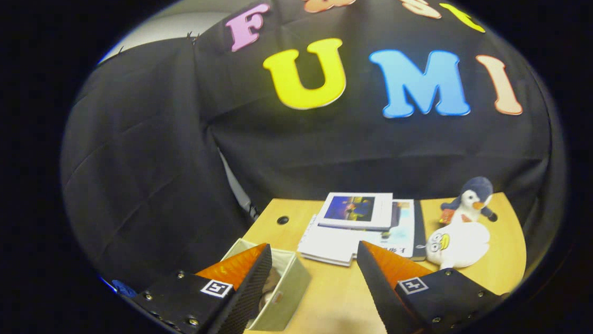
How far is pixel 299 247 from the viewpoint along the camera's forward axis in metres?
0.47

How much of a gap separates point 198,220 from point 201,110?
0.74 m

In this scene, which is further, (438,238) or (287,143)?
(287,143)

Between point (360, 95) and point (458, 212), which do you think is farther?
point (360, 95)

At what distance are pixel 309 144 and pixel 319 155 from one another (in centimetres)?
7.2

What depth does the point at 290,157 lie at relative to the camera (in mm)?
804

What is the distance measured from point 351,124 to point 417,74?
0.34 metres

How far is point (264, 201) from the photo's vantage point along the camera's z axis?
102.6 cm

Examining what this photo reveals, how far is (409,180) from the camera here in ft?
1.96

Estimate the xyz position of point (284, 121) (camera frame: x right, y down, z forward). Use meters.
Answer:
(-0.055, -0.226, 0.738)

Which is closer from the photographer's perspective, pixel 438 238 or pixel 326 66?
pixel 438 238

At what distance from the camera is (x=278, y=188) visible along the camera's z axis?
0.92 metres

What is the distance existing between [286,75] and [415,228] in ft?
2.62

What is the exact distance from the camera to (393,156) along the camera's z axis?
1.948 ft

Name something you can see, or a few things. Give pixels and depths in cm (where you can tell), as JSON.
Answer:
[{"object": "white plush toy", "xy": [460, 243]}, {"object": "table", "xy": [340, 303], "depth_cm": 30.3}, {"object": "storage box", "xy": [282, 293], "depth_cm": 26.7}, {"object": "penguin toy", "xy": [470, 197]}]

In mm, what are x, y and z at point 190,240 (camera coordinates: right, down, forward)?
(-617, 458, 772)

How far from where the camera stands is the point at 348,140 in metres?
0.65

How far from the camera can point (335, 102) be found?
60.6cm
